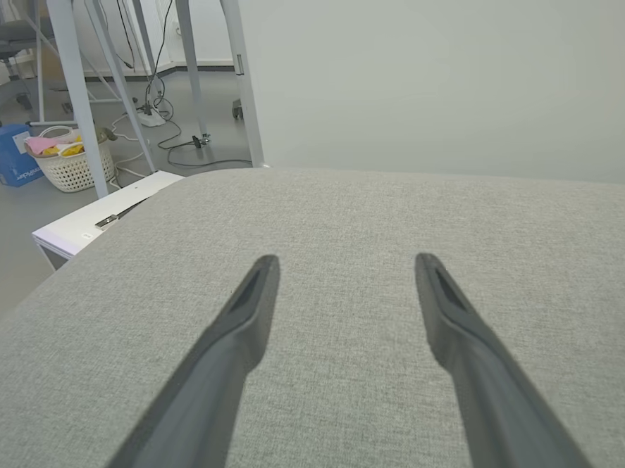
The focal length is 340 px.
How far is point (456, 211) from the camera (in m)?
0.337
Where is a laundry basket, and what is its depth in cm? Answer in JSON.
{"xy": [65, 169], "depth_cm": 120.5}
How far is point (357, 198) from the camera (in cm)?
37.0
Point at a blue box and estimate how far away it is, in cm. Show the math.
Pixel: (15, 166)
Edges: (0, 127), (22, 184)
Apparent size = √((22 − 0)² + (184 − 127)²) = 61 px
True size ≈ 22.5 cm
Distance from the camera = focal length × true size ÷ apparent size = 340 × 22.5 ÷ 61 = 125.4 cm
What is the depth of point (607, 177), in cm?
59.0
